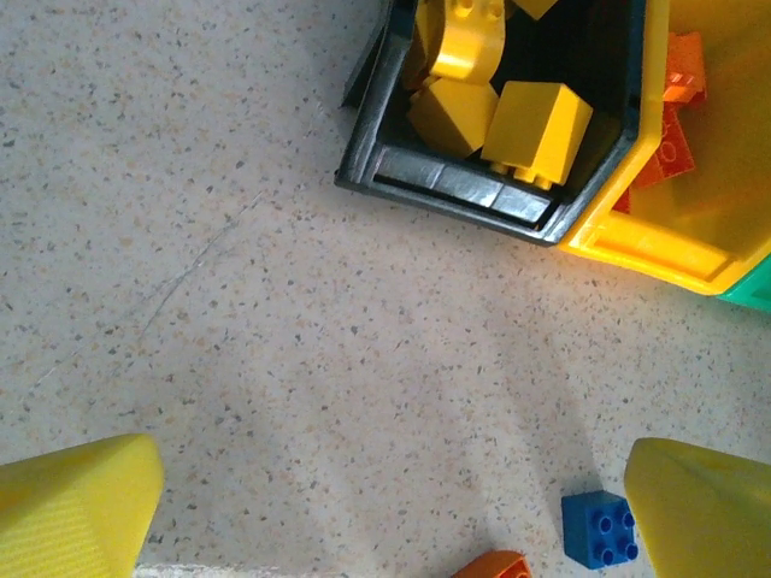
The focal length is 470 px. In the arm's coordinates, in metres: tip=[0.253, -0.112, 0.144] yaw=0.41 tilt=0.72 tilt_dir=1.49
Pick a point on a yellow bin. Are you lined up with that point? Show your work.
Yellow bin: pixel (724, 225)
Going straight down, the gripper lands at: (284, 401)
Error right in the image: about 0.249 m
Error up in the image: about 0.098 m
Image right, in the arm's axes = (cos(yaw), sin(yaw)) = (cos(0.41), sin(0.41)) = (0.917, 0.399)
Image up, in the arm's axes = (-sin(yaw), cos(yaw)) = (-0.399, 0.917)
Move = error right * image right + error up * image up = 0.249 * (0.917, 0.399) + 0.098 * (-0.399, 0.917) = (0.189, 0.189) m
New position = tip + move = (0.253, -0.112) + (0.189, 0.189) = (0.442, 0.077) m
Length of the move = sqrt(0.189^2 + 0.189^2) = 0.267 m
Lined up (within 0.02 m)? 0.267 >= 0.02, so no
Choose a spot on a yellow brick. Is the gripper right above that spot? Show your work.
Yellow brick: pixel (451, 113)
Going straight down, the gripper lands at: (284, 401)
Error right in the image: about 0.069 m
Error up in the image: about 0.137 m
Image right, in the arm's axes = (cos(yaw), sin(yaw)) = (cos(0.41), sin(0.41)) = (0.917, 0.399)
Image up, in the arm's axes = (-sin(yaw), cos(yaw)) = (-0.399, 0.917)
Move = error right * image right + error up * image up = 0.069 * (0.917, 0.399) + 0.137 * (-0.399, 0.917) = (0.009, 0.153) m
New position = tip + move = (0.253, -0.112) + (0.009, 0.153) = (0.262, 0.041) m
Length of the move = sqrt(0.009^2 + 0.153^2) = 0.153 m
Lined up (within 0.02 m)? 0.153 >= 0.02, so no
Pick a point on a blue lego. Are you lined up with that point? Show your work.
Blue lego: pixel (598, 523)
Going straight down, the gripper lands at: (284, 401)
Error right in the image: about 0.164 m
Error up in the image: about -0.067 m
Image right, in the arm's axes = (cos(yaw), sin(yaw)) = (cos(0.41), sin(0.41)) = (0.917, 0.399)
Image up, in the arm's axes = (-sin(yaw), cos(yaw)) = (-0.399, 0.917)
Move = error right * image right + error up * image up = 0.164 * (0.917, 0.399) + (-0.067) * (-0.399, 0.917) = (0.177, 0.004) m
New position = tip + move = (0.253, -0.112) + (0.177, 0.004) = (0.430, -0.108) m
Length of the move = sqrt(0.177^2 + 0.004^2) = 0.177 m
Lined up (within 0.02 m)? 0.177 >= 0.02, so no
